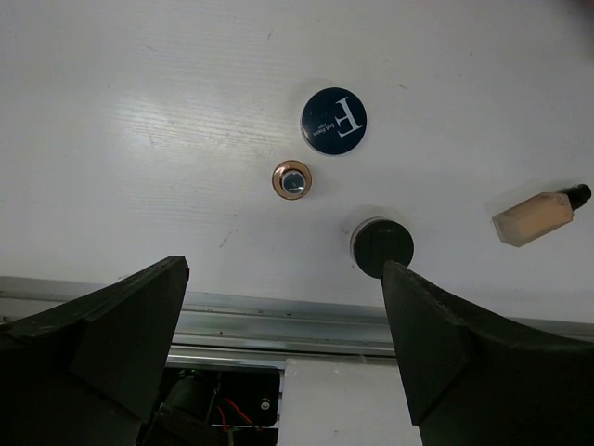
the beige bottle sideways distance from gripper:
26.3 cm right.
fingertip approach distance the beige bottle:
16.8 cm.
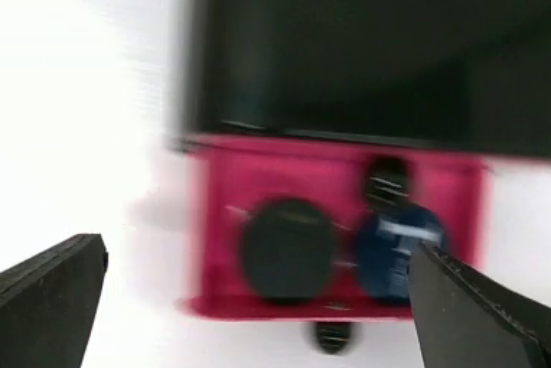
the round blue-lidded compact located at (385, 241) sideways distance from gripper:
7.0 cm right.
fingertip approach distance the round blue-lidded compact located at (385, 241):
10.8 cm.
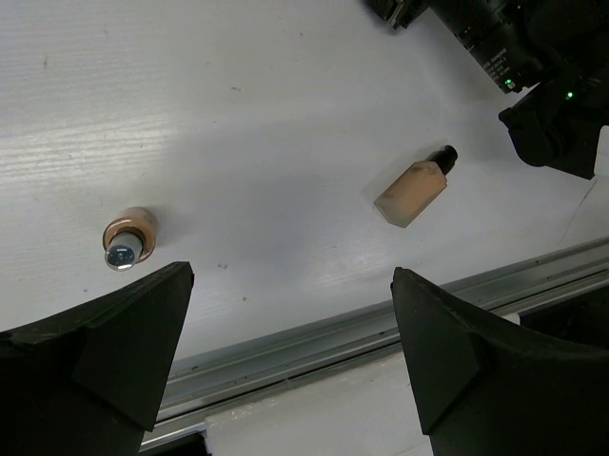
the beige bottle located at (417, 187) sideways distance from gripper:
11.6 cm right.
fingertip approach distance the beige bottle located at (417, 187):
18.7 cm.
